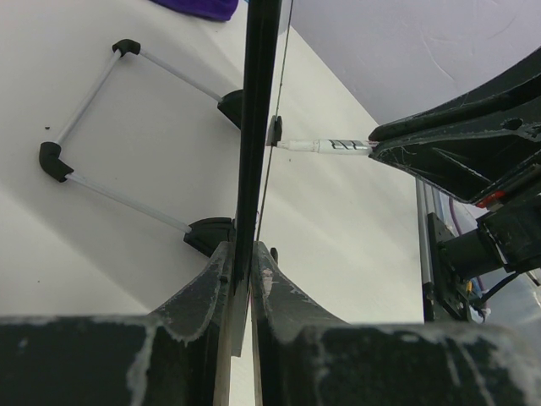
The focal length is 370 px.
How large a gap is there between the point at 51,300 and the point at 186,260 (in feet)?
0.286

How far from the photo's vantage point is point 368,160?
0.577m

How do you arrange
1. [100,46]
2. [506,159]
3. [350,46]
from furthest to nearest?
[350,46] > [100,46] > [506,159]

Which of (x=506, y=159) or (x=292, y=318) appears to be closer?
(x=292, y=318)

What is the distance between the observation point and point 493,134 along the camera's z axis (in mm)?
230

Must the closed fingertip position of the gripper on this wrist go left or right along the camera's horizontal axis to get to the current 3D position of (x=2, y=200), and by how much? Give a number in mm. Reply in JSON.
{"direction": "left", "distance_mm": 128}

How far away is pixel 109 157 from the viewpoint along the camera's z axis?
9.44 inches

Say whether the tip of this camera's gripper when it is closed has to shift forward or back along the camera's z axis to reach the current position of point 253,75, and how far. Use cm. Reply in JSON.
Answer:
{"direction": "back", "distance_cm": 7.2}

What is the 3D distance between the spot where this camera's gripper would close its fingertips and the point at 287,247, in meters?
0.183

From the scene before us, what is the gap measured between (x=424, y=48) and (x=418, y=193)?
0.266 metres

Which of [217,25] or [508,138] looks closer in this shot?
[508,138]

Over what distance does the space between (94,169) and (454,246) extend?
502 millimetres

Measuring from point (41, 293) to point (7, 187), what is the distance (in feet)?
0.199

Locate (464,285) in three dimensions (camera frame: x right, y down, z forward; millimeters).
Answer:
(280, 120, 546)

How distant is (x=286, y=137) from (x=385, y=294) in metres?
0.207

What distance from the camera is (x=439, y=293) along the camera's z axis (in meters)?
0.480

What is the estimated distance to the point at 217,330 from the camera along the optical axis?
2.66 inches

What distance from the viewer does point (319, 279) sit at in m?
0.338

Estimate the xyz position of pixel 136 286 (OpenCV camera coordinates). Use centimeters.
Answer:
(-7.9, 4.9, 20.8)

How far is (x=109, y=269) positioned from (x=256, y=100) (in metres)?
0.162

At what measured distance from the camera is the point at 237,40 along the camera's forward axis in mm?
469

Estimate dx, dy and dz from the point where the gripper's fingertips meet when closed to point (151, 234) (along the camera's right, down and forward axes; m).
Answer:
(-0.066, 0.002, 0.085)

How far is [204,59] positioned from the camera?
39.0cm

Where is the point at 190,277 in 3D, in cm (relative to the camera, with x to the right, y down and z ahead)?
(-5.3, 5.0, 23.9)

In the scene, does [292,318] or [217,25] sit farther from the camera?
[217,25]

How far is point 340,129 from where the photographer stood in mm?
557

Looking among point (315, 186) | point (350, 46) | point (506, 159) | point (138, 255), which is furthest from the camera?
point (350, 46)
